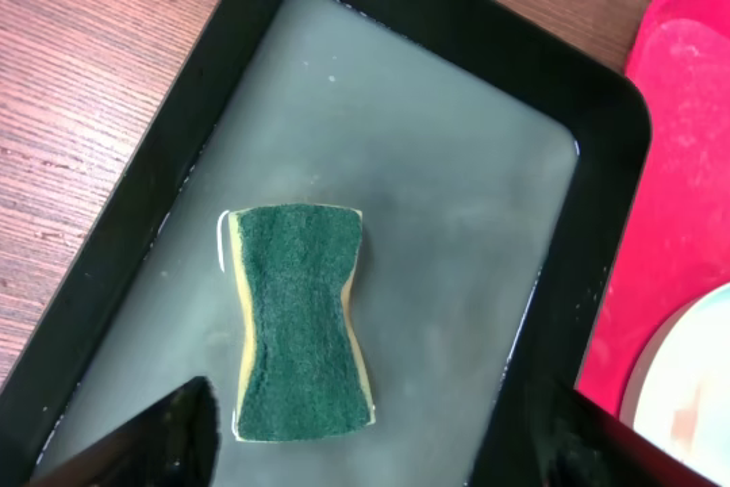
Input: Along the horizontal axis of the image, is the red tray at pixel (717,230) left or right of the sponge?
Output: right
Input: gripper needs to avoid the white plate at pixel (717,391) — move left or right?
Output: left
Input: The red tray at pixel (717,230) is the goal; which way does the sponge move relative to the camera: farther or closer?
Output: farther
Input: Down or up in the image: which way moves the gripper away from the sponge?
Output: up
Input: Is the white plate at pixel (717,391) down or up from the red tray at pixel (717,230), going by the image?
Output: down
